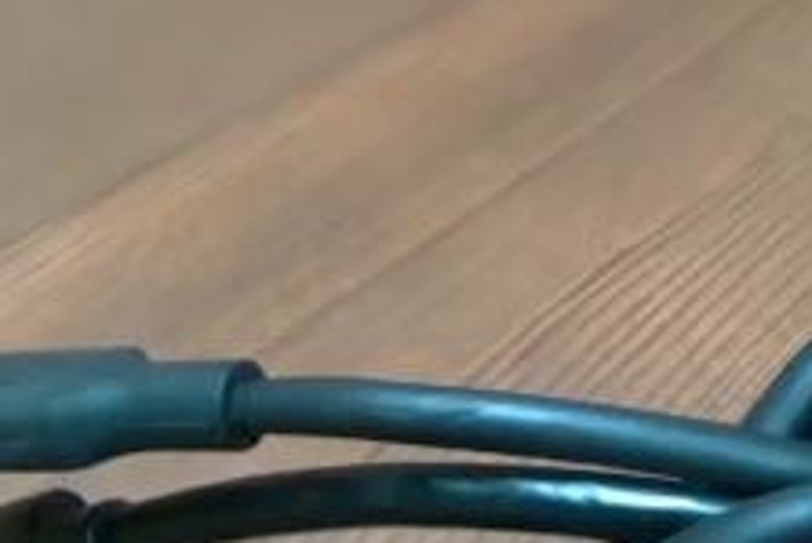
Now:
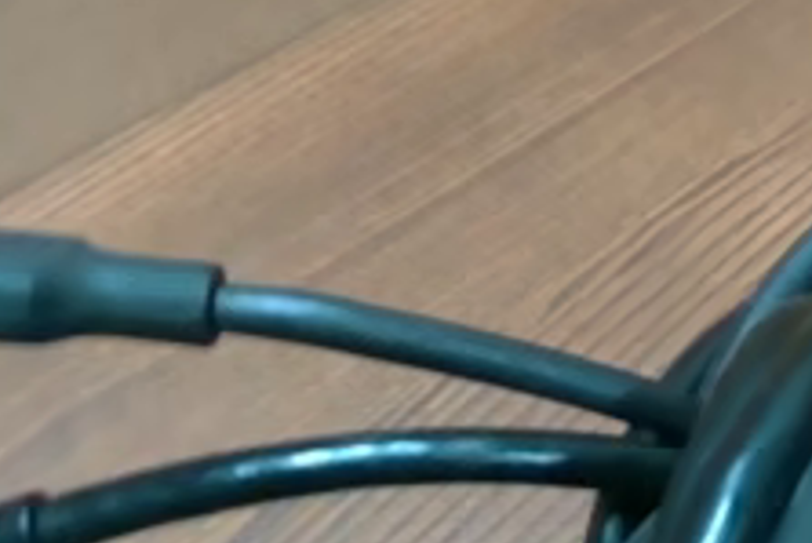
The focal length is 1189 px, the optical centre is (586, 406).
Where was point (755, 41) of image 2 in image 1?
[636, 139]
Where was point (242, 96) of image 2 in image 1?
[139, 203]
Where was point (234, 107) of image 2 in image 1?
[132, 214]
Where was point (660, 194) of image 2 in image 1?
[550, 289]
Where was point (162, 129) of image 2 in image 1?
[59, 238]
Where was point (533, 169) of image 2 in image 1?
[427, 268]
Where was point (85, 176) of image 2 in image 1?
out of view
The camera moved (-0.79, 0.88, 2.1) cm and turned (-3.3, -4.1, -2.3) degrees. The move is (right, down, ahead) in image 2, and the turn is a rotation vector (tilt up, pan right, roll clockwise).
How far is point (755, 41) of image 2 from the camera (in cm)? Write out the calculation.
In image 1: (636, 139)
Lens distortion: small
With the camera's turn undone = (636, 139) rotated by (3.3, 4.1, 2.3) degrees = (735, 68)
Shift in y = 68 - 41 = 27 px
Pixels from centre = 68 - 406 = -338 px
Depth = (focal length · move down - pixels from centre · move ahead) / shift = (1189 · 0.88 - (-338) · 2.1) / 27 = (1046.32 - (-709.8)) / 27 = 1756.12 / 27 = 65.0 cm
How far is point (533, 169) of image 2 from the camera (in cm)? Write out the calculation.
In image 1: (427, 268)
Lens distortion: small
With the camera's turn undone = (427, 268) rotated by (3.3, 4.1, 2.3) degrees = (519, 195)
Shift in y = 195 - 169 = 26 px
Pixels from centre = 195 - 406 = -211 px
Depth = (focal length · move down - pixels from centre · move ahead) / shift = (1189 · 0.88 - (-211) · 2.1) / 26 = (1046.32 - (-443.1)) / 26 = 1489.42 / 26 = 57.3 cm
